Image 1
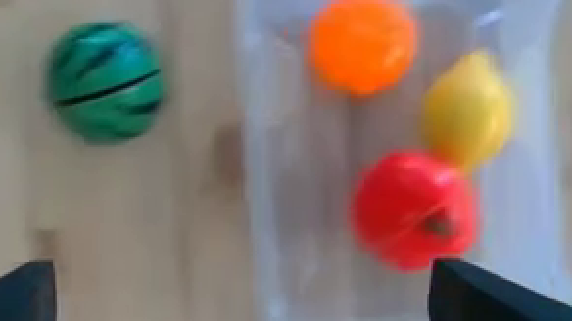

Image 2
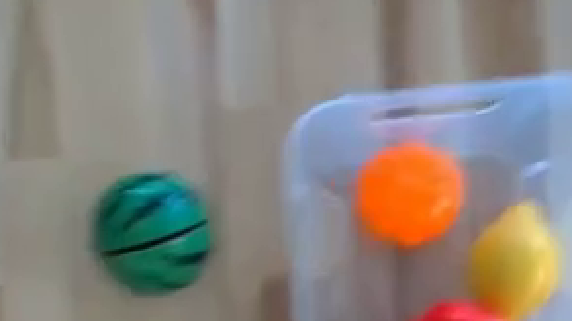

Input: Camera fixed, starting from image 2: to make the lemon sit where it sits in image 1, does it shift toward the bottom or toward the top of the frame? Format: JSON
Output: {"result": "toward the top"}
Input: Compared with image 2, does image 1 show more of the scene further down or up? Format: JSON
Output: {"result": "down"}
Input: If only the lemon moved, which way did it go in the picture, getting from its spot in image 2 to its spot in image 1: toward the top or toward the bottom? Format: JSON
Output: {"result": "toward the top"}
